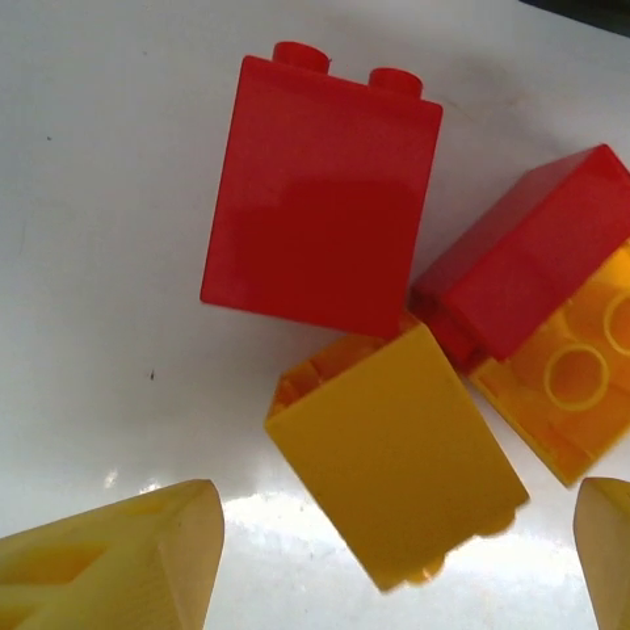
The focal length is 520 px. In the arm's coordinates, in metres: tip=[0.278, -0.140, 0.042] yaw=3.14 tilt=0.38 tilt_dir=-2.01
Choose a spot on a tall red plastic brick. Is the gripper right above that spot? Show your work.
Tall red plastic brick: pixel (319, 197)
Where the gripper would land: (397, 506)
Offset right in the image ≈ -0.012 m
Offset up in the image ≈ 0.055 m
Image right, in the arm's axes = (cos(yaw), sin(yaw)) = (cos(3.14), sin(3.14)) = (-1.000, 0.002)
Image up, in the arm's axes = (-sin(yaw), cos(yaw)) = (-0.002, -1.000)
Move = offset right × image right + offset up × image up = -0.012 × (-1.000, 0.002) + 0.055 × (-0.002, -1.000) = (0.012, -0.055) m
Target = tip + move = (0.278, -0.140) + (0.012, -0.055) = (0.290, -0.195) m
Length of the move = √(0.012² + (-0.055)²) = 0.056 m
Lined up (within 0.02 m)? 0.056 ≥ 0.02, so no
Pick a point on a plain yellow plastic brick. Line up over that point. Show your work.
Plain yellow plastic brick: pixel (395, 452)
Where the gripper would land: (397, 506)
Offset right in the image ≈ -0.001 m
Offset up in the image ≈ 0.013 m
Image right, in the arm's axes = (cos(yaw), sin(yaw)) = (cos(3.14), sin(3.14)) = (-1.000, 0.002)
Image up, in the arm's axes = (-sin(yaw), cos(yaw)) = (-0.002, -1.000)
Move = offset right × image right + offset up × image up = -0.001 × (-1.000, 0.002) + 0.013 × (-0.002, -1.000) = (0.001, -0.013) m
Target = tip + move = (0.278, -0.140) + (0.001, -0.013) = (0.279, -0.153) m
Length of the move = √(0.001² + (-0.013)²) = 0.013 m
Lined up before the move (within 0.02 m)? 0.013 < 0.02, so yes
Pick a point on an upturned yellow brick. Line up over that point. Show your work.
Upturned yellow brick: pixel (610, 347)
Where the gripper would land: (397, 506)
Offset right in the image ≈ 0.044 m
Offset up in the image ≈ 0.027 m
Image right, in the arm's axes = (cos(yaw), sin(yaw)) = (cos(3.14), sin(3.14)) = (-1.000, 0.002)
Image up, in the arm's axes = (-sin(yaw), cos(yaw)) = (-0.002, -1.000)
Move = offset right × image right + offset up × image up = 0.044 × (-1.000, 0.002) + 0.027 × (-0.002, -1.000) = (-0.044, -0.027) m
Target = tip + move = (0.278, -0.140) + (-0.044, -0.027) = (0.234, -0.167) m
Length of the move = √((-0.044)² + (-0.027)²) = 0.052 m
Lined up before the move (within 0.02 m)? 0.052 ≥ 0.02, so no
